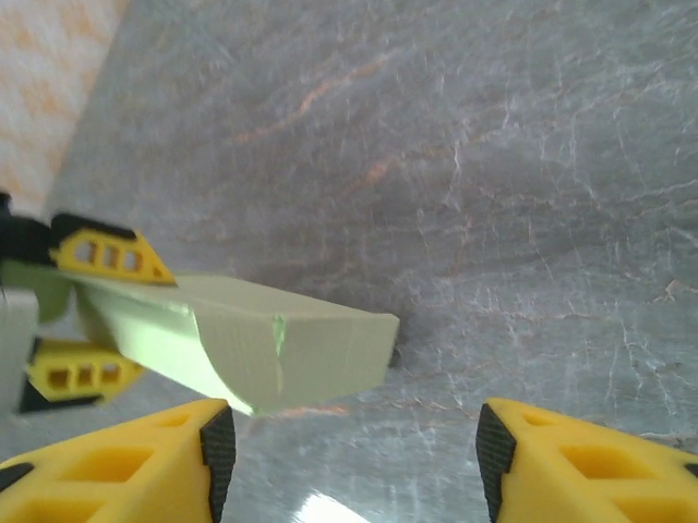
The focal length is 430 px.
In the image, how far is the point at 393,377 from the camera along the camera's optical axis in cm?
26.3

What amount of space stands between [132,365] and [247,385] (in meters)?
0.10

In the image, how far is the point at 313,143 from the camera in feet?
1.18

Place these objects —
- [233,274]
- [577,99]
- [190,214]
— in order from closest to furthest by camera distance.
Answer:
1. [577,99]
2. [233,274]
3. [190,214]

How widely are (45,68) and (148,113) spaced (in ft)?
0.92

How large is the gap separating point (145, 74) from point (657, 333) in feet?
2.03

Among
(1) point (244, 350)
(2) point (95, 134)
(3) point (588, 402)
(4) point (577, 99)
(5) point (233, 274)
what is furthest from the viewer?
(2) point (95, 134)

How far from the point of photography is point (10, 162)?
0.63 m

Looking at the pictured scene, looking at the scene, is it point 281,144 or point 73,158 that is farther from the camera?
point 73,158

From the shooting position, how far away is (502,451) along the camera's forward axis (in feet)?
0.26

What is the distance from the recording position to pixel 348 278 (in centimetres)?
30.1

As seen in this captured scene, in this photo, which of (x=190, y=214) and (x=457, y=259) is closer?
(x=457, y=259)

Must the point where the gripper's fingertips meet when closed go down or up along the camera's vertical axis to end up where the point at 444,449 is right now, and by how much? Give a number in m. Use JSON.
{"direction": "down", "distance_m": 0.071}

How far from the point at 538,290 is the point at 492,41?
181mm

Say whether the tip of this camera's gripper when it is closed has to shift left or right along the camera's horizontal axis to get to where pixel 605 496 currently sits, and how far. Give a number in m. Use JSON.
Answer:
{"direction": "right", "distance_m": 0.034}

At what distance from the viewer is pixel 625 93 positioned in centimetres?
24.1

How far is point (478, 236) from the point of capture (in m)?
0.26

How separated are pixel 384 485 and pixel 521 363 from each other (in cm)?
10.6

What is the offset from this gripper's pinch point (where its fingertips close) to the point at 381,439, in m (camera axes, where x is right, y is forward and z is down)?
(0.016, 0.162, 0.074)

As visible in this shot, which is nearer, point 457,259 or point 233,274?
point 457,259

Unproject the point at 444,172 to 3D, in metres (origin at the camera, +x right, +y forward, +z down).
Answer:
(0.061, 0.287, -0.057)

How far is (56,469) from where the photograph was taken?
0.208 feet

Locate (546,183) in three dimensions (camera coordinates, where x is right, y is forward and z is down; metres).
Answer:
(0.114, 0.249, -0.044)

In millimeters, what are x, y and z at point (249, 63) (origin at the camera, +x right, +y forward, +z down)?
(-109, 443, -203)

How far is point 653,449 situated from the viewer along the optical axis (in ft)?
0.22

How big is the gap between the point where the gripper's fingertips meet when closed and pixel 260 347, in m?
0.07

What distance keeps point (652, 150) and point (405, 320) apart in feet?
0.55
